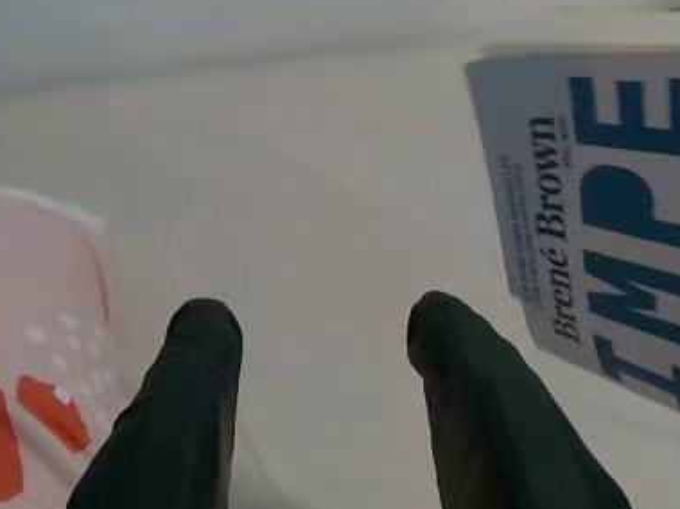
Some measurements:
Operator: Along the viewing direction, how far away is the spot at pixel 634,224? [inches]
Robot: It's roughly 10.2in from the lens.
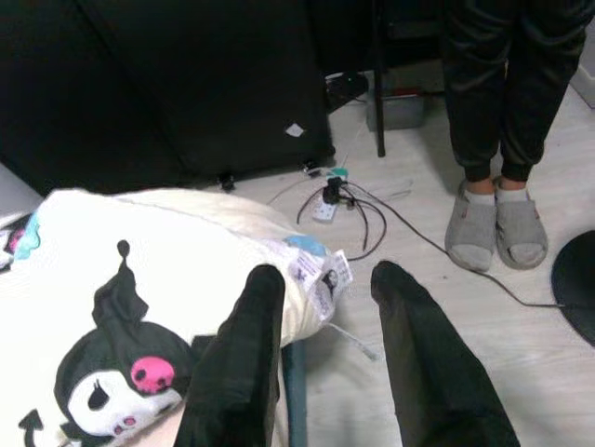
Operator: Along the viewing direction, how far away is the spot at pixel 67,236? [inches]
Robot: It's roughly 18.0in from the lens.
